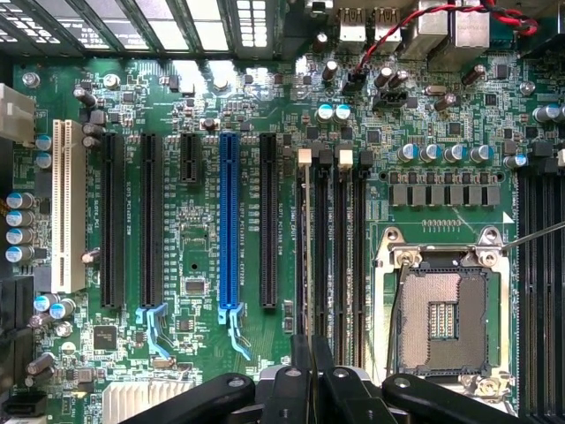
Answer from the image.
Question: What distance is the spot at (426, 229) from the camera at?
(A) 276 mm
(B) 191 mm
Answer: B

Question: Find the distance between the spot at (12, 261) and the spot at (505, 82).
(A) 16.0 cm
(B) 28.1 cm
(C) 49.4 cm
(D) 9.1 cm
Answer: B

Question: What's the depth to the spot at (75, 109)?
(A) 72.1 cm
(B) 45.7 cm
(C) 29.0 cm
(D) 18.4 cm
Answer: D

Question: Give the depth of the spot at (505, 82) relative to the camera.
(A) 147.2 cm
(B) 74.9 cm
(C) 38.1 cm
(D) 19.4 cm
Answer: D

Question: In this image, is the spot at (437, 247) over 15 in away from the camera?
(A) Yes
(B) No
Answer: B

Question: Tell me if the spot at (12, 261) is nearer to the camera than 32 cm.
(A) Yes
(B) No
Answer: A

